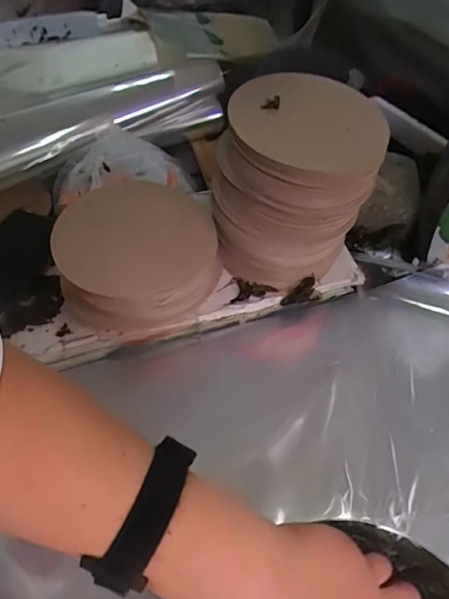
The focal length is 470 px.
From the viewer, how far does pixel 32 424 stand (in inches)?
8.06

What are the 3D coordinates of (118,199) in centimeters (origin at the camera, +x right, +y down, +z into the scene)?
(-9.9, -9.3, 43.4)

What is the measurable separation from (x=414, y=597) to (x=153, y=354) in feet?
0.921

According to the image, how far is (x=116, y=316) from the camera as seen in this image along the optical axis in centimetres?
42.5

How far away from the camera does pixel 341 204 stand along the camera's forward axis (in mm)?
406

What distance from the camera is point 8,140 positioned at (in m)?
0.645

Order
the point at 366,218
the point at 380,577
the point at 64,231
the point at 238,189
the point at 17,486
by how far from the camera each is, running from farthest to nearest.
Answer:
the point at 366,218
the point at 64,231
the point at 238,189
the point at 380,577
the point at 17,486

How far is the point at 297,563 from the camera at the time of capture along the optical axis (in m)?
0.256

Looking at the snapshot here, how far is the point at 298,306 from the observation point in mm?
486

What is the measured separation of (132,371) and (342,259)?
0.256 meters

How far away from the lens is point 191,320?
1.512 feet

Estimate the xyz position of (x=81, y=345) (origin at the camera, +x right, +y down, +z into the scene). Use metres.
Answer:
(-0.134, 0.043, 0.436)

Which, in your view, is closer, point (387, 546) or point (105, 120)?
point (387, 546)

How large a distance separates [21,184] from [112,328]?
33.7cm

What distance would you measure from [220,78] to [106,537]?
707 millimetres

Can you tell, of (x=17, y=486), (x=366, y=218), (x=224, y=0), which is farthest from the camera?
(x=224, y=0)

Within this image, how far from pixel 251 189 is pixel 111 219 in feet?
0.472

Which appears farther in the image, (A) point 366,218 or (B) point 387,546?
(A) point 366,218

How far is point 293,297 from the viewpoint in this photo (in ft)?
1.581

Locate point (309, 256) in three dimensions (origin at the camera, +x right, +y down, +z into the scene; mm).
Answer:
(83, -41, 451)

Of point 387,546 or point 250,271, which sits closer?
point 387,546

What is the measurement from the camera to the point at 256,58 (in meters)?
0.740

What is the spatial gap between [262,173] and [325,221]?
0.075 meters
